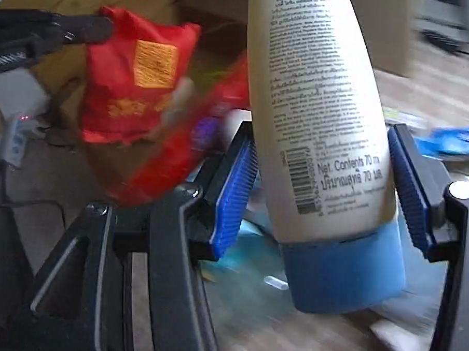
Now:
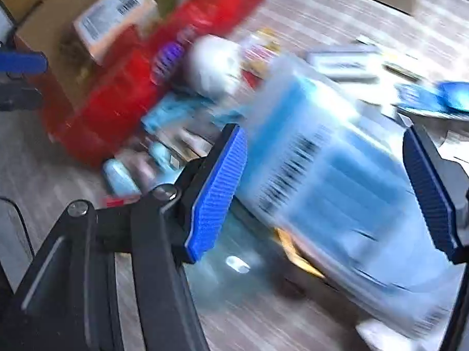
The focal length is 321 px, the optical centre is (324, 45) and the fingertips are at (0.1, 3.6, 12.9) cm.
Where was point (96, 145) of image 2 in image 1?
[147, 199]
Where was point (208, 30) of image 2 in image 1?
[238, 104]
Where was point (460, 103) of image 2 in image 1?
[449, 147]
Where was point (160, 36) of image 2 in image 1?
[195, 112]
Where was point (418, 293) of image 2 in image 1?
[421, 295]
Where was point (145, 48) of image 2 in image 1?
[182, 122]
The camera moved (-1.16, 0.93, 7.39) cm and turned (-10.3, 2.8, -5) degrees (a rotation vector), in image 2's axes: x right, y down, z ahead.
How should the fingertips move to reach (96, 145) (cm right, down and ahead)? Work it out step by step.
Match in image 1: (147, 199)
Lens distortion: too large to triangulate
Depth ≈ 25.1 cm
Right of the camera ≈ -23.0 cm
Down from the camera ≈ 10.1 cm
From the fingertips = (right, down, depth) − fingertips = (-23.0, 10.1, 25.1) − (0.1, 3.6, 12.9) = (-23.1, 6.5, 12.2) cm
Would closing now pinch that exact spot? no
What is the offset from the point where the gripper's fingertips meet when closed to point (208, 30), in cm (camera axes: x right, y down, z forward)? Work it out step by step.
Match in image 1: (238, 104)
Lens distortion: small
Corrected for the turn = (238, 104) rotated by (10.3, -2.8, 5) degrees = (220, 38)
Disparity in x = 220 − 208 = 12 px
Pixels from centre = 220 − 324 = -104 px
Depth = (focal length × move right − pixels from centre × move ahead) ÷ disparity = (321 × (-1.16) − (-104) × 7.39) ÷ 12 = (-372.36 − (-768.56)) ÷ 12 = 396.2 ÷ 12 = 33.0 cm
Right of the camera ≈ -12.5 cm
Down from the camera ≈ -1.7 cm
From the fingertips = (right, down, depth) − fingertips = (-12.5, -1.7, 33.0) − (0.1, 3.6, 12.9) = (-12.6, -5.3, 20.1) cm
Would closing now pinch that exact spot? no
